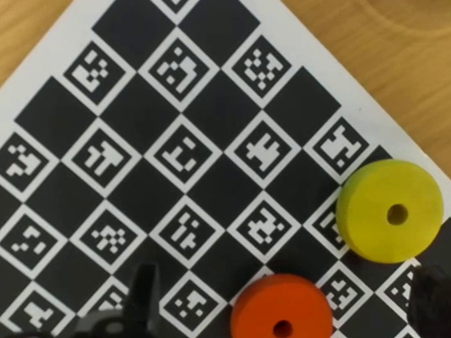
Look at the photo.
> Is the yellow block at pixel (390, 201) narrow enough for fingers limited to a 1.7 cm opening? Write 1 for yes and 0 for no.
0
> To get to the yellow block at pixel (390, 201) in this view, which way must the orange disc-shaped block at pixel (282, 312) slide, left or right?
right
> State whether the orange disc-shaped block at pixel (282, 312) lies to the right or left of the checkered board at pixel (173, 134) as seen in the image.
right
